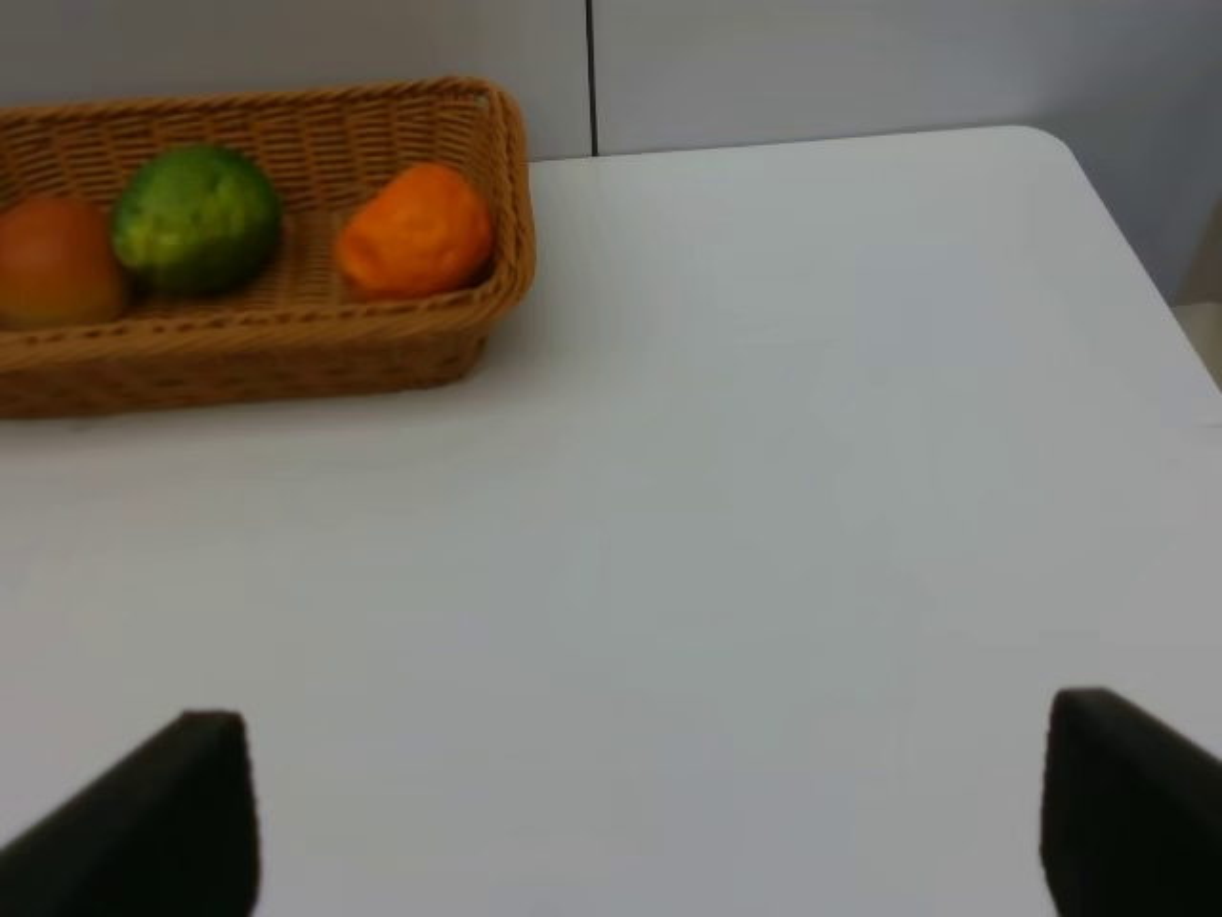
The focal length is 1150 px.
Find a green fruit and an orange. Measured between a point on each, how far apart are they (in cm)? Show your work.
Green fruit: at (197, 214), depth ~ 55.2 cm
Orange: at (417, 239), depth ~ 51.4 cm
Gap across the image ~ 11.2 cm
Depth gap = 55.2 - 51.4 = 3.8 cm
Distance = sqrt(gap across the image**2 + depth gap**2) = sqrt(11.2**2 + 3.8**2) = 11.8 cm
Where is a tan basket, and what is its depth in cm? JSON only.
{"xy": [294, 335], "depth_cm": 48.5}
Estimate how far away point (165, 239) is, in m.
0.548
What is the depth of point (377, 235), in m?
0.517
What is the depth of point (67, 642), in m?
0.459
